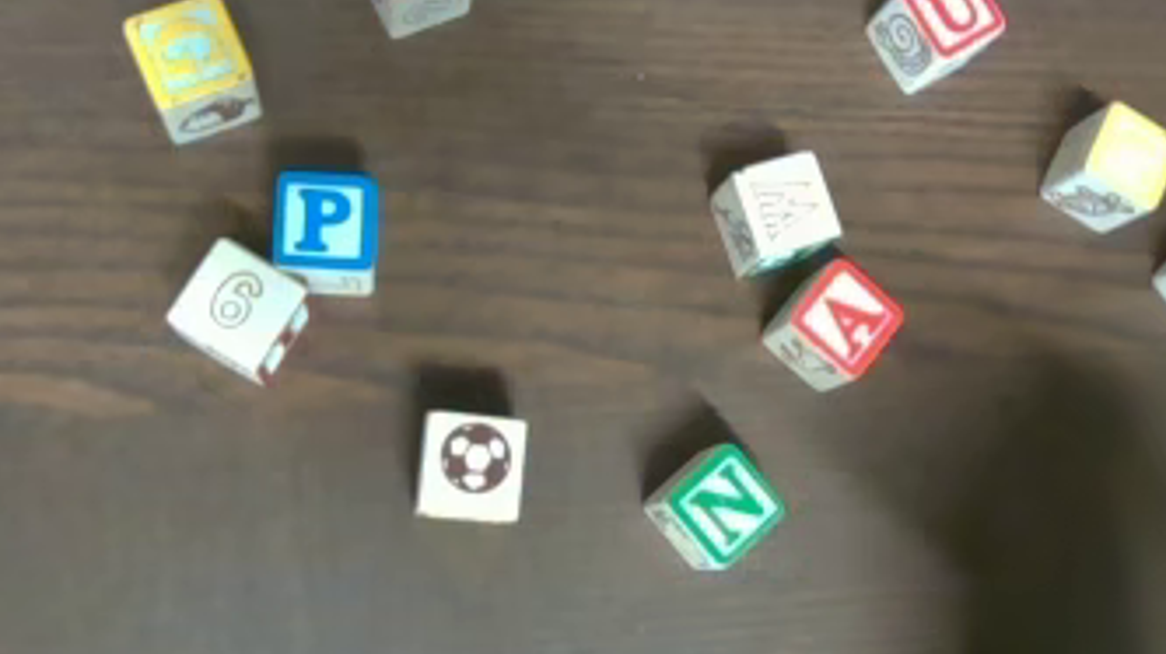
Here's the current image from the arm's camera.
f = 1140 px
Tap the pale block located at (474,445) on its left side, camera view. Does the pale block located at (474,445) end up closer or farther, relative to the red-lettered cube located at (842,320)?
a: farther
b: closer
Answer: b: closer
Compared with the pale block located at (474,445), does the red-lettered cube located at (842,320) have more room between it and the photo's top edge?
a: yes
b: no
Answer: b: no
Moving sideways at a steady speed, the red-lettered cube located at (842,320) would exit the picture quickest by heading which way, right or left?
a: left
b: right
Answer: b: right
